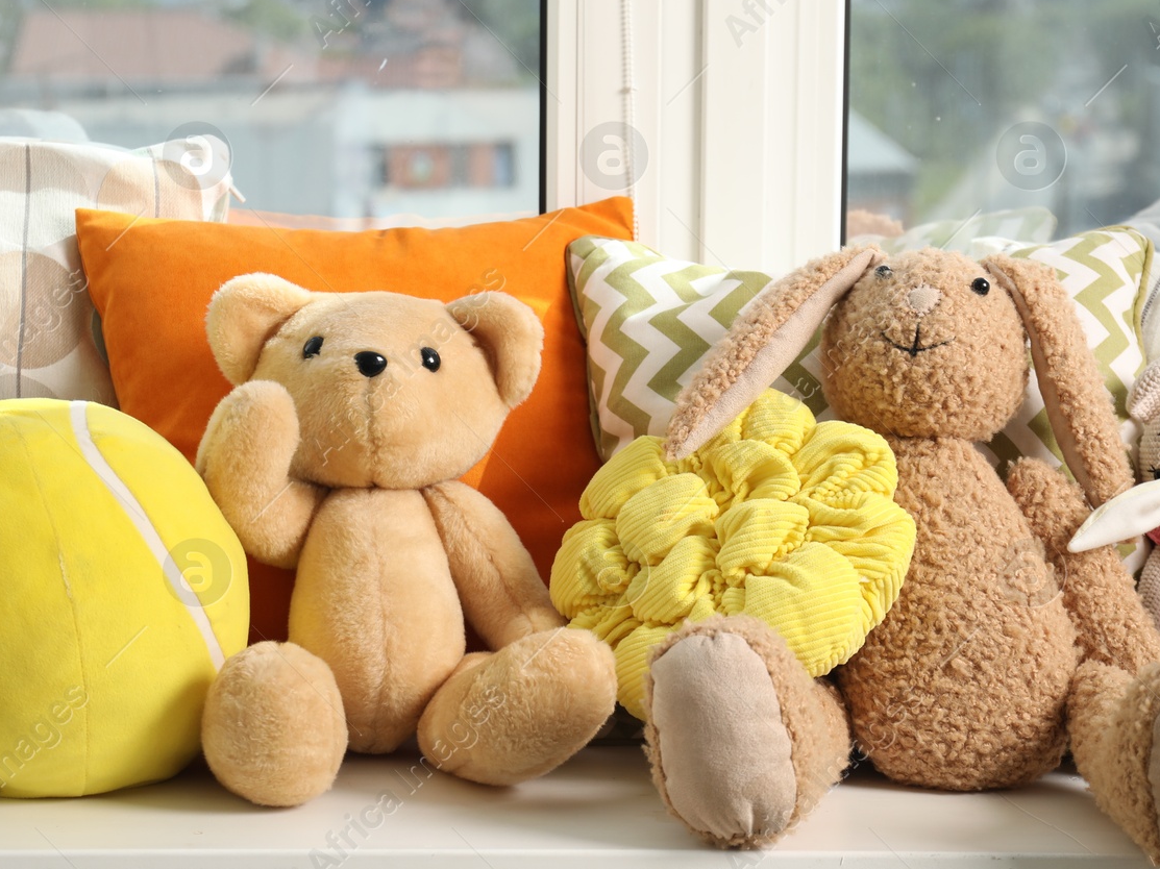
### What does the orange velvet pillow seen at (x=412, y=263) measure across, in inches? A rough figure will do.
15 inches.

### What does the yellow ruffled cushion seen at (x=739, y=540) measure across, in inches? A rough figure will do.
9 inches.

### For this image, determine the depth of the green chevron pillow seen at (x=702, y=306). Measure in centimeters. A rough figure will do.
116 centimeters.

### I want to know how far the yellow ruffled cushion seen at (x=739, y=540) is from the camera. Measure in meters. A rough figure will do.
0.97 meters.

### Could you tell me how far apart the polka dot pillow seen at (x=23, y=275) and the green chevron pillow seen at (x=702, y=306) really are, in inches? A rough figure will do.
22 inches.

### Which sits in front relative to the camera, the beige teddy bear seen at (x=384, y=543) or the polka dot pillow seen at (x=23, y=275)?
The beige teddy bear.

